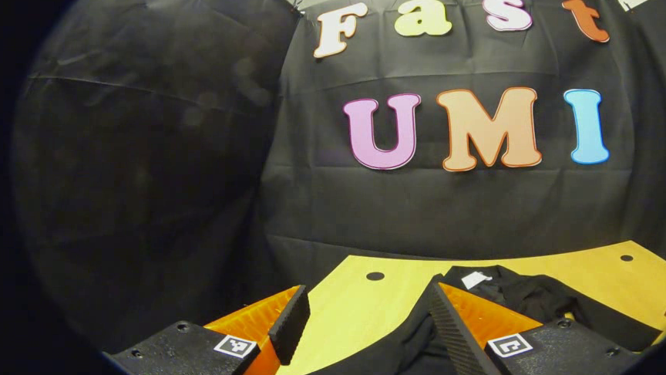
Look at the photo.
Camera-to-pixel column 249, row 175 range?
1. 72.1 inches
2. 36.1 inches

2. 36.1 inches

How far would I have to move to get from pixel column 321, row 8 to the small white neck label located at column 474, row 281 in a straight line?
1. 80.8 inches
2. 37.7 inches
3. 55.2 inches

3. 55.2 inches

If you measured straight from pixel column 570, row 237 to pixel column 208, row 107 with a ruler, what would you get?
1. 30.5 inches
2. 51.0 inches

2. 51.0 inches

